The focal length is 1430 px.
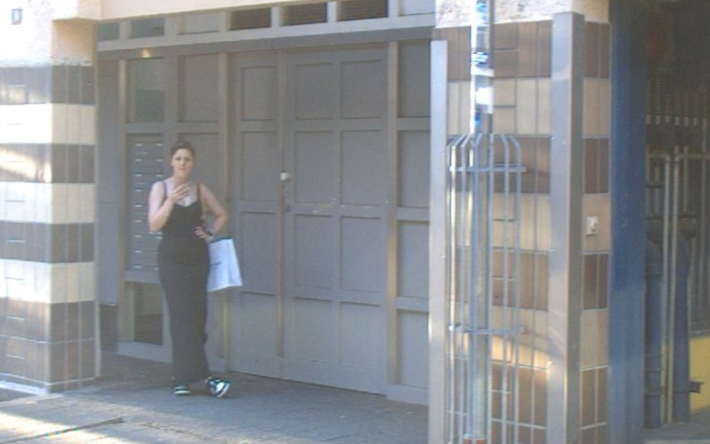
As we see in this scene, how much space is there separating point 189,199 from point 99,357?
138 centimetres

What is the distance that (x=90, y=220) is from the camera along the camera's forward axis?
9325 mm

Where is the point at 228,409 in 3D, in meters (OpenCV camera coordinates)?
(-0.76, 1.07, 8.59)

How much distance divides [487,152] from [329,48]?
3.16 meters

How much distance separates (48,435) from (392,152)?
2.69 metres

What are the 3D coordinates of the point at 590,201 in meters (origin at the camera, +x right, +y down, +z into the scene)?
(1.06, -0.09, 6.44)

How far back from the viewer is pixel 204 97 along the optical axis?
33.7 feet

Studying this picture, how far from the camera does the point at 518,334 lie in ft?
21.3

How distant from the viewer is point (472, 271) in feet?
22.3

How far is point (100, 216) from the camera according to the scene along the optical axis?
11.2 meters

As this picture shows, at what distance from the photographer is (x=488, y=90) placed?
21.4ft

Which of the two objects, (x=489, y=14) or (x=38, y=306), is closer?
(x=489, y=14)

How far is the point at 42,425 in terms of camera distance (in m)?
8.26

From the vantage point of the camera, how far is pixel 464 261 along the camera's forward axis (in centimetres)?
671

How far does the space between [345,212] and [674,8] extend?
2.72 m

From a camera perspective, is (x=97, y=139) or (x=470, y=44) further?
(x=97, y=139)

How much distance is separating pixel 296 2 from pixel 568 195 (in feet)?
7.30

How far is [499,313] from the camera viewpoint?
6.46 metres

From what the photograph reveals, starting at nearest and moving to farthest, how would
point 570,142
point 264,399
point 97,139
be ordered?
1. point 570,142
2. point 264,399
3. point 97,139

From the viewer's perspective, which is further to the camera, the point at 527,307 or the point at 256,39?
the point at 256,39

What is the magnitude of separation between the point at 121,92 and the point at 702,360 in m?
5.12

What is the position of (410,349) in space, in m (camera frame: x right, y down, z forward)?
(0.35, 0.76, 8.98)

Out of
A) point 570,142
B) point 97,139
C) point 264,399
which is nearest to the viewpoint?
point 570,142
